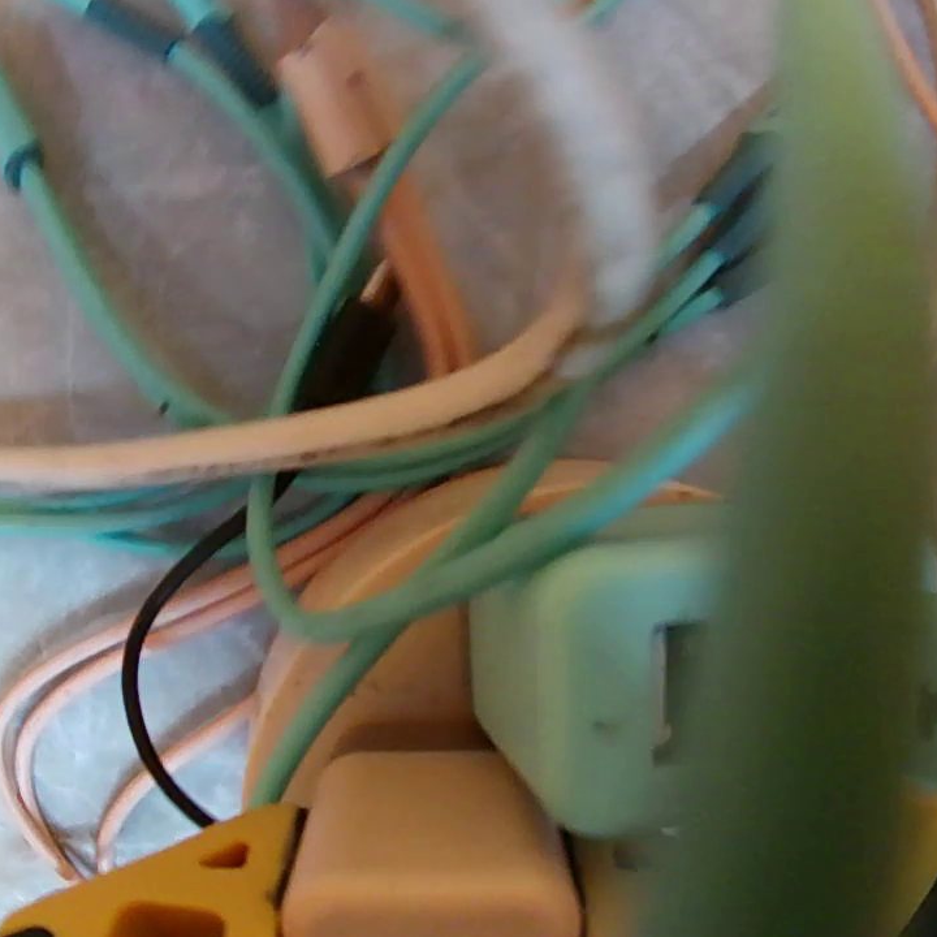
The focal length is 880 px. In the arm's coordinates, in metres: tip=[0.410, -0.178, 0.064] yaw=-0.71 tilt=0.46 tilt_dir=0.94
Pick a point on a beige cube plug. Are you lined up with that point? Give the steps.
Beige cube plug: at (430, 877)
Spot straight below the gripper: (361, 806)
Gap right in the image ≈ 0.007 m
Gap up in the image ≈ 0.007 m, ignoring height (the point only appears below the landing spot because of the viewpoint)
Image right, in the arm's axes = (cos(yaw), sin(yaw)) = (cos(-0.71), sin(-0.71)) = (0.758, -0.652)
Image up, in the arm's axes = (-sin(yaw), cos(yaw)) = (0.652, 0.758)
Move = gap right × image right + gap up × image up = 0.007 × (0.758, -0.652) + 0.007 × (0.652, 0.758) = (0.010, 0.001) m
New position = tip + move = (0.410, -0.178) + (0.010, 0.001) = (0.420, -0.177) m
Distance to move = √(0.010² + 0.001²) = 0.010 m
Lined up (within 0.02 m)? 0.010 < 0.02, so yes
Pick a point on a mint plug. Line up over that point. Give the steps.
Mint plug: at (591, 683)
Spot straight below the gripper: (361, 806)
Gap right in the image ≈ 0.019 m
Gap up in the image ≈ 0.024 m
Image right, in the arm's axes = (cos(yaw), sin(yaw)) = (cos(-0.71), sin(-0.71)) = (0.758, -0.652)
Image up, in the arm's axes = (-sin(yaw), cos(yaw)) = (0.652, 0.758)
Move = gap right × image right + gap up × image up = 0.019 × (0.758, -0.652) + 0.024 × (0.652, 0.758) = (0.030, 0.006) m
New position = tip + move = (0.410, -0.178) + (0.030, 0.006) = (0.440, -0.172) m
Distance to move = √(0.030² + 0.006²) = 0.031 m
Lined up to begin with (within 0.02 m)? 0.031 ≥ 0.02, so no
